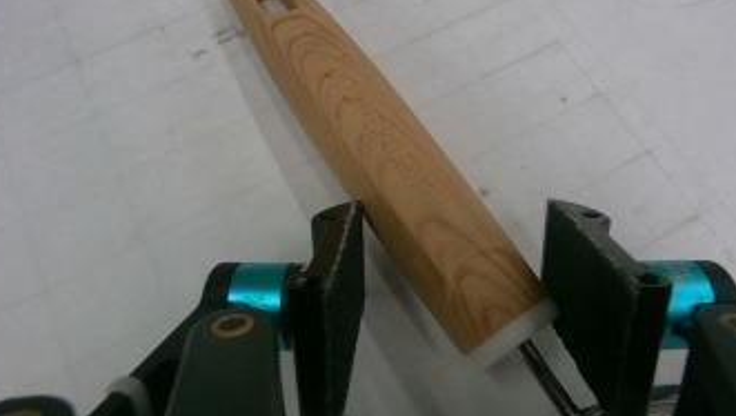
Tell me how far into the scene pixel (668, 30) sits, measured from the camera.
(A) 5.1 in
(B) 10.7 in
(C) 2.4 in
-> A
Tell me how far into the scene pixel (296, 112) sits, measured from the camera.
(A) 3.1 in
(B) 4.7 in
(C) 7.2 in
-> B
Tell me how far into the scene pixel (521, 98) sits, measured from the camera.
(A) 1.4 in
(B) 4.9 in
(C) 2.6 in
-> B
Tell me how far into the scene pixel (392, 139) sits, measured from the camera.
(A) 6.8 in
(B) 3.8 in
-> B
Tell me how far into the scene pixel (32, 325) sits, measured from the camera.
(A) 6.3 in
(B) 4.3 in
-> B
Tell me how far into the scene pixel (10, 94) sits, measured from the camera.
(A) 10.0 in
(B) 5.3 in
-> B
